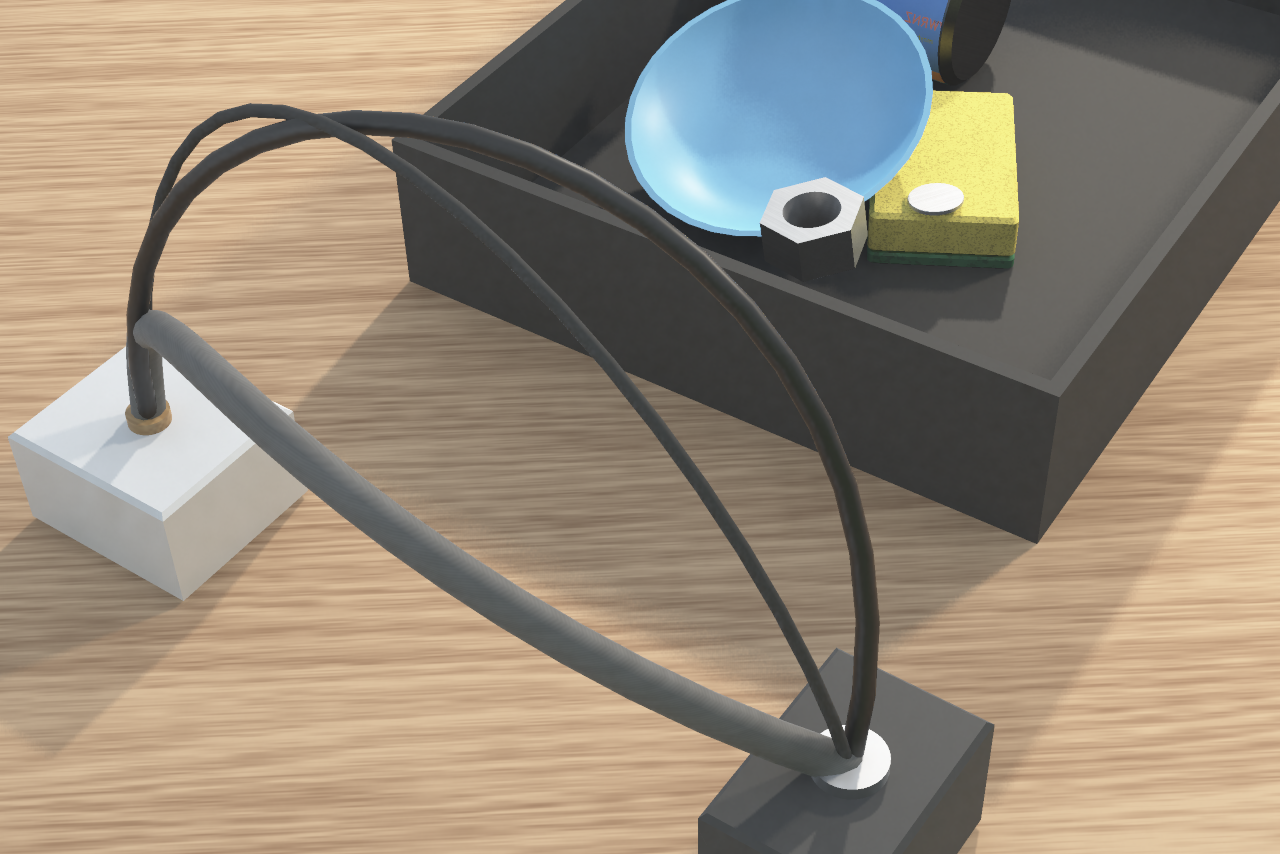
> Depth estimate for the nut located at (814,229), please. In m, please.
0.843 m
> Quick one: depth of the bowl located at (776,106) (m)?
0.946 m
> Say how far the sponge located at (963,161) is from the bowl located at (776,106). In m, please.
0.091 m
> How far is it from the coin located at (935,199) over to the nut located at (814,229) (m)?
0.073 m
> How far does the camera sit from the spot at (880,769) (m)?
0.636 m
> Does the camera see the sponge located at (963,161) at a greater distance than the spot at (756,343)? (Y/N)
Y
